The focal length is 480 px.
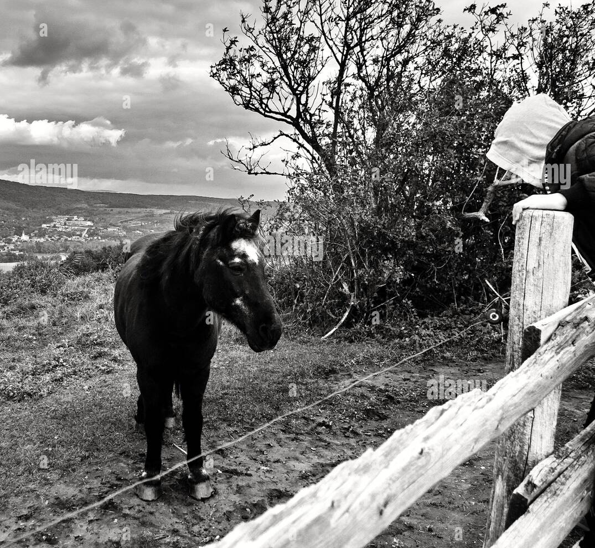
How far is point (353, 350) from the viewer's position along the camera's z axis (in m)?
7.53

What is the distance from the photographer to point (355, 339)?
8129 millimetres

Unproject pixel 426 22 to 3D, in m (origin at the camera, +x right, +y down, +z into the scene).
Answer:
(2.61, -5.10, 9.65)

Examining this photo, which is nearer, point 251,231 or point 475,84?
point 251,231

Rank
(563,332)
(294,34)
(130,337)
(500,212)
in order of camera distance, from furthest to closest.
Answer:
(294,34)
(500,212)
(130,337)
(563,332)

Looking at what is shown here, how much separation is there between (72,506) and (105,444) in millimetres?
1056

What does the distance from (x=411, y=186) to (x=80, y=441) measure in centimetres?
639

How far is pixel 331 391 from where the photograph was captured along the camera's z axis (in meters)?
6.14

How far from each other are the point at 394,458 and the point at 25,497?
3575 mm

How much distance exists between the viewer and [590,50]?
25.8 feet

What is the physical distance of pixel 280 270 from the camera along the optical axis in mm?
9193

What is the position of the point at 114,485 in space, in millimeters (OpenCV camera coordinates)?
(-1556, 1798, 4031)

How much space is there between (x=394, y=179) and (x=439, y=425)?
695 cm

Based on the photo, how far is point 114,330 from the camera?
28.4 feet

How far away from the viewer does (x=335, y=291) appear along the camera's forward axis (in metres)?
8.72

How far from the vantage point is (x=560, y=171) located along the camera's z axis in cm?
260

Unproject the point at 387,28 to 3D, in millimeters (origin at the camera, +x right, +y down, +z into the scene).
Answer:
(1860, -5060, 9806)

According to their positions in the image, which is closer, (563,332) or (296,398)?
(563,332)

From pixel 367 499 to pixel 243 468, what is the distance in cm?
326

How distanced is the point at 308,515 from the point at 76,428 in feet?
15.1

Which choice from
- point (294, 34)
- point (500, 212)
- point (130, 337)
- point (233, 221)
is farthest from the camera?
point (294, 34)

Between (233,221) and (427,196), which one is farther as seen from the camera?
(427,196)

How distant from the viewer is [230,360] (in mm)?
7421
